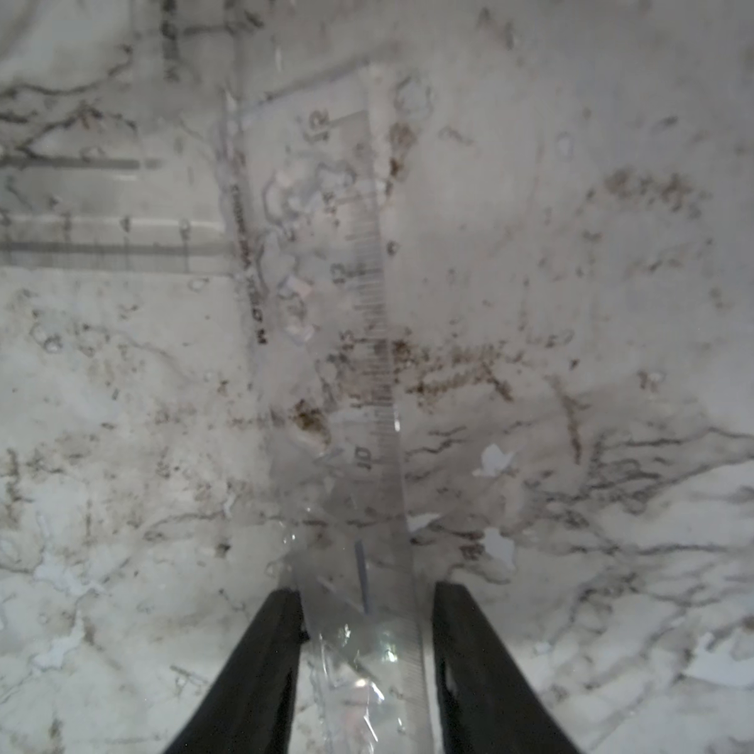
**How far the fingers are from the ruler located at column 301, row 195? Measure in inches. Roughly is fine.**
3

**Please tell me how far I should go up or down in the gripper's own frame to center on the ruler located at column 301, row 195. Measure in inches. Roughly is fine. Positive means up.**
3

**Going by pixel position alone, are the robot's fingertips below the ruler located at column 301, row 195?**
yes

